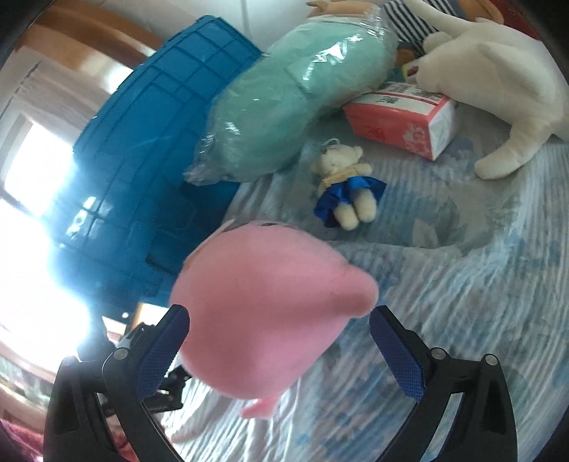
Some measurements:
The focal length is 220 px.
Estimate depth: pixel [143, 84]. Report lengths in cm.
21.3 cm
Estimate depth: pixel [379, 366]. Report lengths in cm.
13.0 cm
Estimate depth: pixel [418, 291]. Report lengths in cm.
13.5 cm
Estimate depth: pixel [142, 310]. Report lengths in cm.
29.0 cm
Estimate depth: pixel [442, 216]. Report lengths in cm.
14.1 cm
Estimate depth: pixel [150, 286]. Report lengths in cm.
29.4 cm
